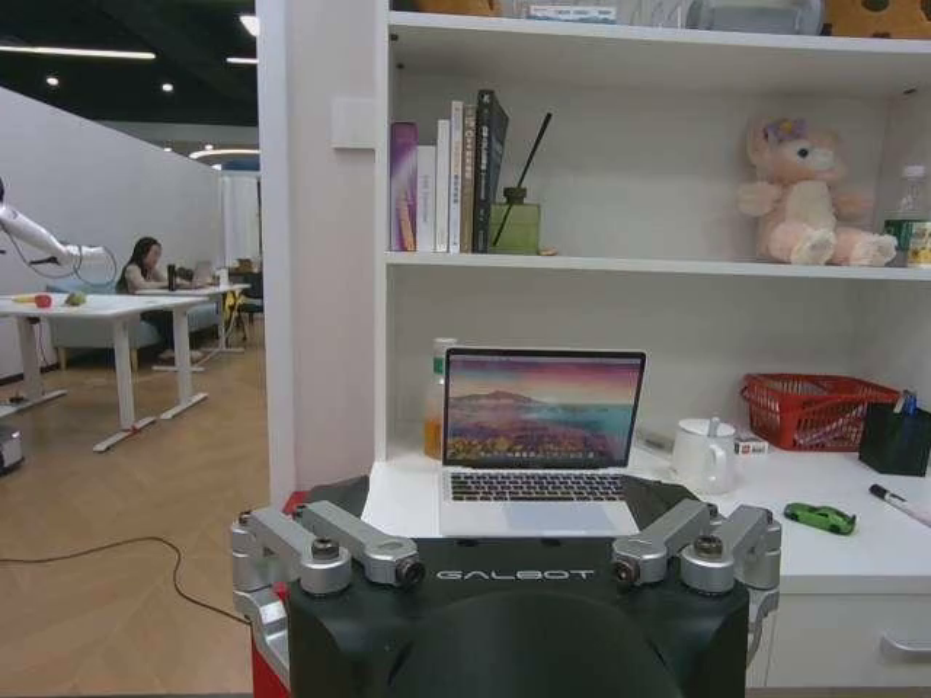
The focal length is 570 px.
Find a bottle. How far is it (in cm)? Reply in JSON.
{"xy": [428, 432], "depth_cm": 97.6}
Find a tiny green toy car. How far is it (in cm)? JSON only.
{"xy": [832, 519], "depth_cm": 74.9}
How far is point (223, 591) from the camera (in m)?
1.80
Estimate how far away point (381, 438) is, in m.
0.94
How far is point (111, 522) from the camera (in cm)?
226.1
